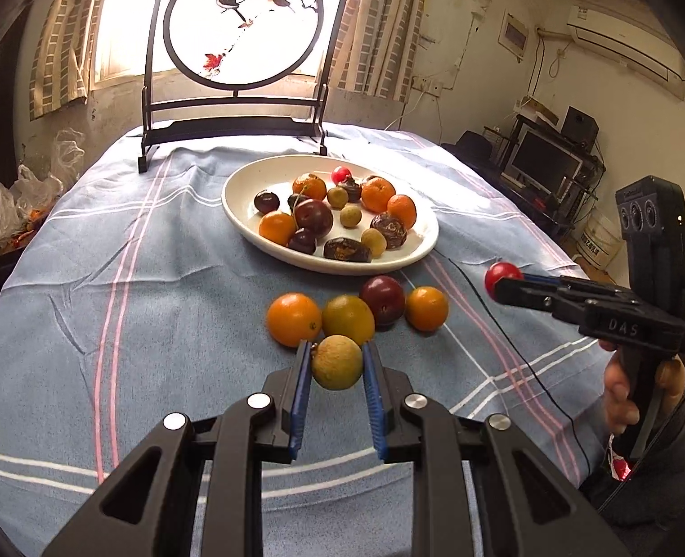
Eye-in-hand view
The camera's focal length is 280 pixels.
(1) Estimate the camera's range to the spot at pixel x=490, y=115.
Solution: Around 51.7 inches
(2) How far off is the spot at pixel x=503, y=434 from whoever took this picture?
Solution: Around 2.3 inches
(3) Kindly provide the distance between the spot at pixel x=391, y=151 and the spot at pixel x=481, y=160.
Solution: Around 34.4 inches
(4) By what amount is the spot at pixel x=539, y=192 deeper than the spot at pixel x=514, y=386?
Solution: Around 38.2 inches
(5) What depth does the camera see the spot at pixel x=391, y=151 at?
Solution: Around 25.6 inches
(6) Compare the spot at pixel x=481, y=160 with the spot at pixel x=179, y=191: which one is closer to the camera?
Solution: The spot at pixel x=179, y=191
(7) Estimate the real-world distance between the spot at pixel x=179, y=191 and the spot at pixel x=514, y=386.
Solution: Around 16.7 inches
